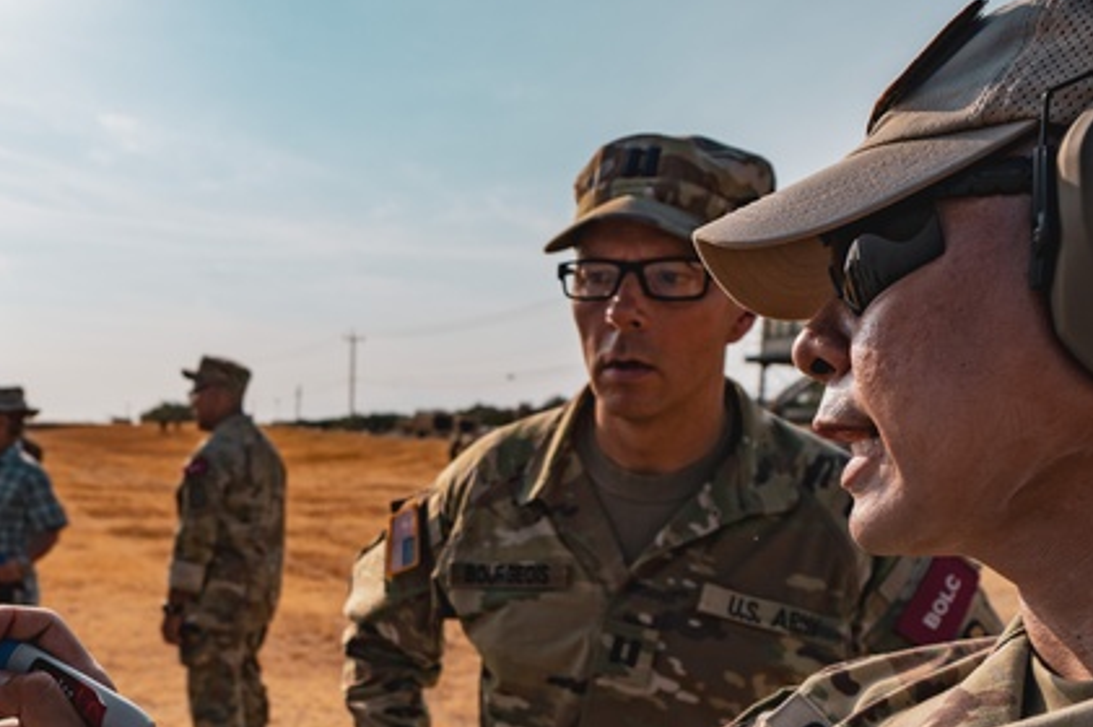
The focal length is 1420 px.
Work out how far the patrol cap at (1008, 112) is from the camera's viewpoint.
52.2 centimetres.
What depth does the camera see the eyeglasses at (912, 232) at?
About 54.7 centimetres from the camera.
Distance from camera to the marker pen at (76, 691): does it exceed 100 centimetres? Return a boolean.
False
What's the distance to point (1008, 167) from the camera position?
It's 52.9 centimetres away.
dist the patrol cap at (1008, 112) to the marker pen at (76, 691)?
Roughly 43.5 centimetres in a straight line.
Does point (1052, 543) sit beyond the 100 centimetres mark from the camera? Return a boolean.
False
